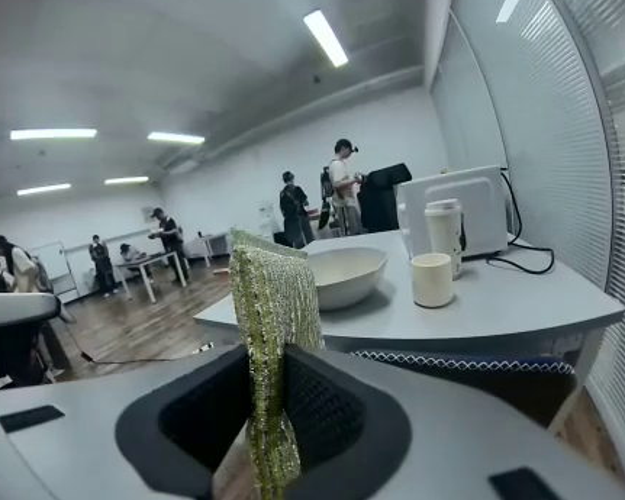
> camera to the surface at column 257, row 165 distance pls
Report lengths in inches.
189 in.
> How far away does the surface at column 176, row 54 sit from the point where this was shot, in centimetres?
207 cm.
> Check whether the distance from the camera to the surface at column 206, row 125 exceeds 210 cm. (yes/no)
Yes.
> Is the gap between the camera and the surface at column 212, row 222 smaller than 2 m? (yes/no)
No.
